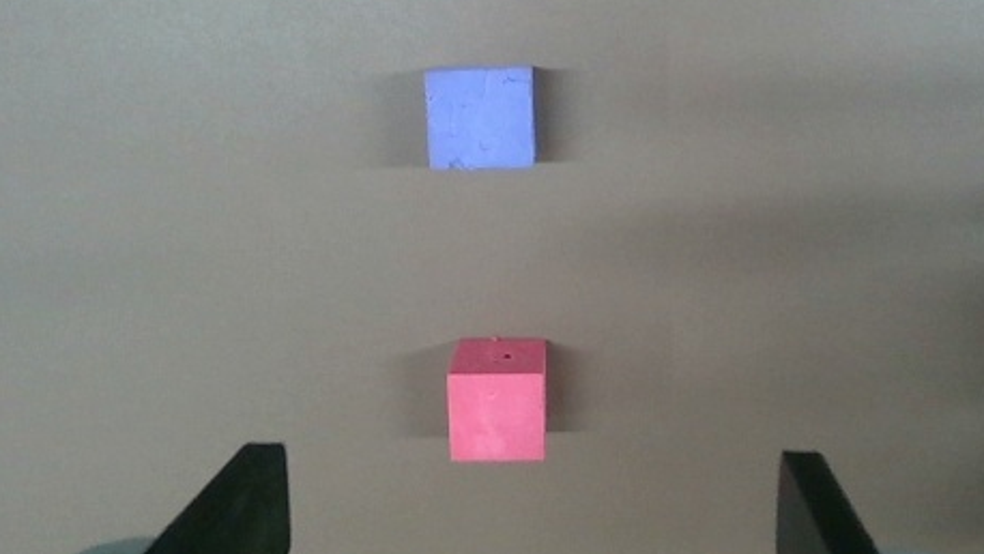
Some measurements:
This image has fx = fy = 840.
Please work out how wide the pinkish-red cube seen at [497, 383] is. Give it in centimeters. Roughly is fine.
about 6 cm
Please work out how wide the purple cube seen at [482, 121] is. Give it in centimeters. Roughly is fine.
about 6 cm
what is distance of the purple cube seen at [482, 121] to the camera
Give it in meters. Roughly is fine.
about 0.48 m
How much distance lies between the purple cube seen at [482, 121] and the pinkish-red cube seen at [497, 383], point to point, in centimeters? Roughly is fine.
about 16 cm
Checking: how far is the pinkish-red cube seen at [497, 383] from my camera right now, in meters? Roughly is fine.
about 0.52 m
